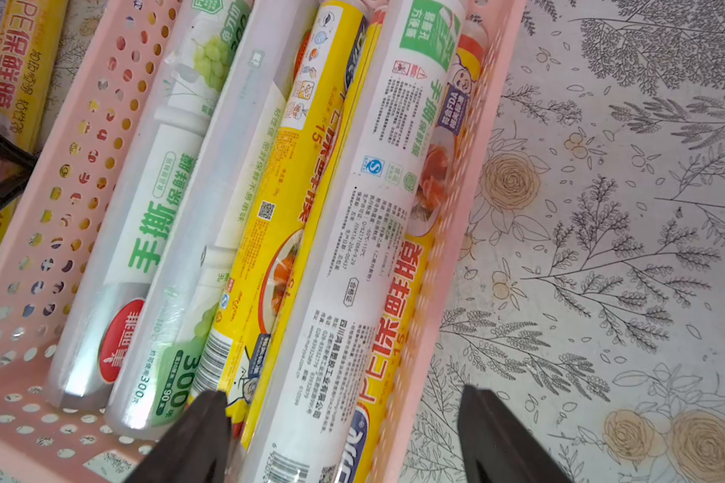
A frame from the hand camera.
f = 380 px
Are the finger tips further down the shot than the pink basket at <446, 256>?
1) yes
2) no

1) yes

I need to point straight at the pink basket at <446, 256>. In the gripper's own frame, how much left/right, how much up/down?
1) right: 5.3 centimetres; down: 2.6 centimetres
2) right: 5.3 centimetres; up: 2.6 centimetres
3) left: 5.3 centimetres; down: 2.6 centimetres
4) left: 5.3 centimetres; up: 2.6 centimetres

1) right: 5.3 centimetres; down: 2.6 centimetres

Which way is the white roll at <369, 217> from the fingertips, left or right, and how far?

right: 1.4 centimetres

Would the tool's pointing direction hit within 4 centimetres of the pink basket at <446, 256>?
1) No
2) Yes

1) No

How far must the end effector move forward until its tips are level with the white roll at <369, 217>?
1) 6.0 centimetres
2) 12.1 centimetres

2) 12.1 centimetres

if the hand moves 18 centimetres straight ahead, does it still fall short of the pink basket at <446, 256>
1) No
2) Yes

1) No

